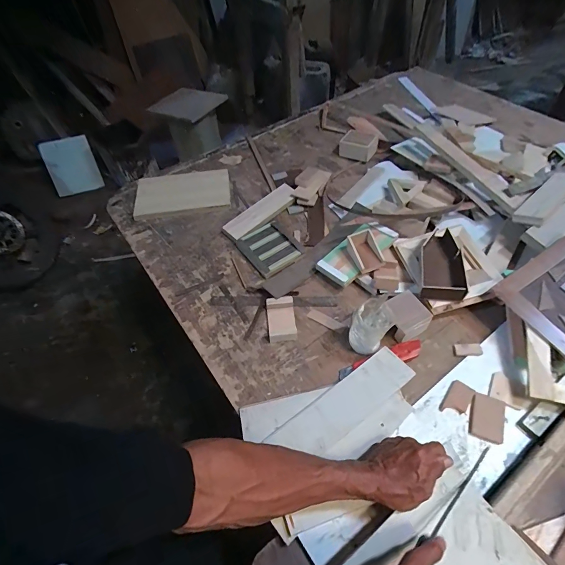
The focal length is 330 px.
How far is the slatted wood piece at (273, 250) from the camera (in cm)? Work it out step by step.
Endpoints: (249, 262), (292, 235)
Actual span ≈ 11.2 cm
Span in the image = √((292 − 249)² + (262 − 235)²) = 51 px
Depth = focal length × actual span / span in the image = 330 × 11.2 / 51 = 72.5 cm
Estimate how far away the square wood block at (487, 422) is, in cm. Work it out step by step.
Endpoints: (487, 395), (487, 442)
Actual span ≈ 7.1 cm
Span in the image = 442 − 395 = 47 px
Depth = focal length × actual span / span in the image = 330 × 7.1 / 47 = 49.9 cm
